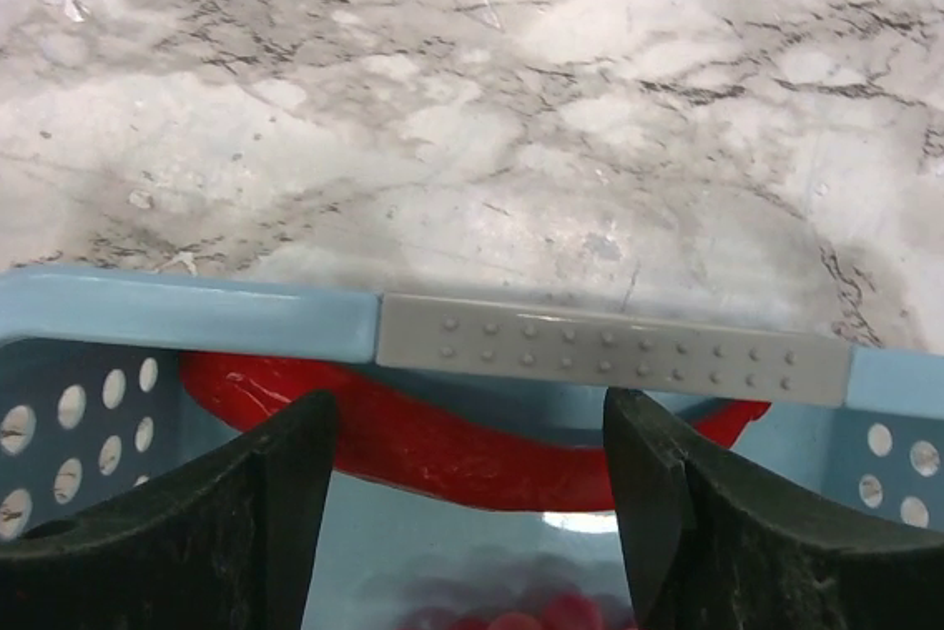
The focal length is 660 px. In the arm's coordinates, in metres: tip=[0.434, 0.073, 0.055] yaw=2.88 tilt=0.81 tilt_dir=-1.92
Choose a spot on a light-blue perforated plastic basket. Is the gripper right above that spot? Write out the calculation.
Light-blue perforated plastic basket: pixel (80, 411)
Going straight down, the gripper lands at: (459, 373)
Offset right in the picture ≈ -0.077 m
Offset up in the picture ≈ 0.001 m
Picture right, in the arm's axes = (cos(yaw), sin(yaw)) = (cos(2.88), sin(2.88)) = (-0.966, 0.259)
Picture up, in the arm's axes = (-sin(yaw), cos(yaw)) = (-0.259, -0.966)
Move = offset right * picture right + offset up * picture up = -0.077 * (-0.966, 0.259) + 0.001 * (-0.259, -0.966) = (0.074, -0.021) m
New position = tip + move = (0.434, 0.073) + (0.074, -0.021) = (0.508, 0.052) m
Distance to move = sqrt(0.074^2 + (-0.021)^2) = 0.077 m
Lined up (within 0.02 m)? 0.077 >= 0.02, so no
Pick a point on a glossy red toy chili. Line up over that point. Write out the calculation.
Glossy red toy chili: pixel (398, 441)
Going straight down, the gripper lands at: (459, 373)
Offset right in the picture ≈ -0.016 m
Offset up in the picture ≈ -0.014 m
Picture right, in the arm's axes = (cos(yaw), sin(yaw)) = (cos(2.88), sin(2.88)) = (-0.966, 0.259)
Picture up, in the arm's axes = (-sin(yaw), cos(yaw)) = (-0.259, -0.966)
Move = offset right * picture right + offset up * picture up = -0.016 * (-0.966, 0.259) + (-0.014) * (-0.259, -0.966) = (0.019, 0.009) m
New position = tip + move = (0.434, 0.073) + (0.019, 0.009) = (0.453, 0.082) m
Distance to move = sqrt(0.019^2 + 0.009^2) = 0.021 m
Lined up to begin with (within 0.02 m)? 0.021 >= 0.02, so no
